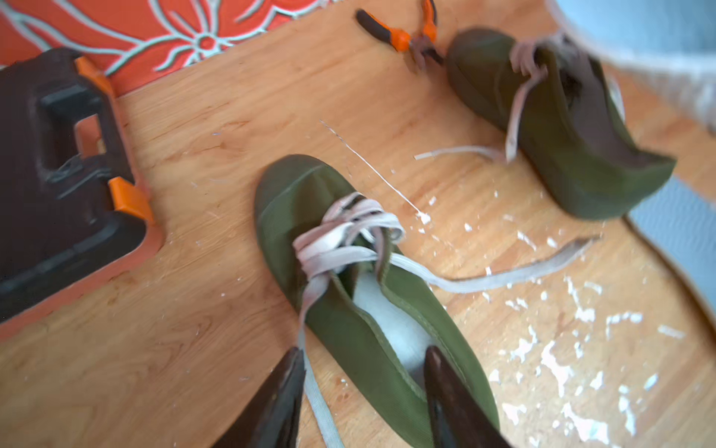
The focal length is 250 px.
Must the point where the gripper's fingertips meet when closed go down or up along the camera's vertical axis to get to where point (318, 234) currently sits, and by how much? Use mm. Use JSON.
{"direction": "up", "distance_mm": 39}

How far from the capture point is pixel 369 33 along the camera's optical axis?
14.90 inches

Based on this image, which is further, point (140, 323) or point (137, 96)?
point (137, 96)

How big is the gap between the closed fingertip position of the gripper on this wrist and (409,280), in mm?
87

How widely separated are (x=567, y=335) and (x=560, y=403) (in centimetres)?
4.9

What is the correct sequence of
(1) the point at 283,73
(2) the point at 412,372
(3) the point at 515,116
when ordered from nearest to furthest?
(2) the point at 412,372 < (3) the point at 515,116 < (1) the point at 283,73

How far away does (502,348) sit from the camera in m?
0.210

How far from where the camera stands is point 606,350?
0.680 feet

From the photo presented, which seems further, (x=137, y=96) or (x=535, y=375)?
(x=137, y=96)

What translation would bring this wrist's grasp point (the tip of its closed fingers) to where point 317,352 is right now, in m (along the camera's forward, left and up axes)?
(0.117, 0.038, -0.057)

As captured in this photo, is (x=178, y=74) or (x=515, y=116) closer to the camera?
(x=515, y=116)

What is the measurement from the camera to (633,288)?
226 mm

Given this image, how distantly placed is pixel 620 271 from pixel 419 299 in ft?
0.687

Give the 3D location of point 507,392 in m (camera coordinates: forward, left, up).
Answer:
(0.198, -0.115, -0.130)

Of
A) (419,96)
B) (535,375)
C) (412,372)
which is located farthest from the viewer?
(419,96)

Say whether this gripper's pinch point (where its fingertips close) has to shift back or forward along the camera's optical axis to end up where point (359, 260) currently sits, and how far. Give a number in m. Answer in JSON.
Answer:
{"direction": "forward", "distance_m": 0.063}

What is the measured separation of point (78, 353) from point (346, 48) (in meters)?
0.433

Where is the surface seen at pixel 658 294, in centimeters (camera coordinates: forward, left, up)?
(22.3, -26.4, -6.5)

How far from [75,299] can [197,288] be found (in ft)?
0.368

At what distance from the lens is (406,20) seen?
391 millimetres

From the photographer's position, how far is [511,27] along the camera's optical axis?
375mm

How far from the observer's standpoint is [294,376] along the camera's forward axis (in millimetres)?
86

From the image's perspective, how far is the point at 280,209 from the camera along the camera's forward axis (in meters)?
0.224

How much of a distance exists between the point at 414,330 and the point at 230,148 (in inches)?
10.87

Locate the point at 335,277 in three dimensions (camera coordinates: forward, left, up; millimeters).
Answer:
(162, 17, -36)

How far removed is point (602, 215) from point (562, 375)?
5.54 inches

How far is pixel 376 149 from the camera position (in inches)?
11.60
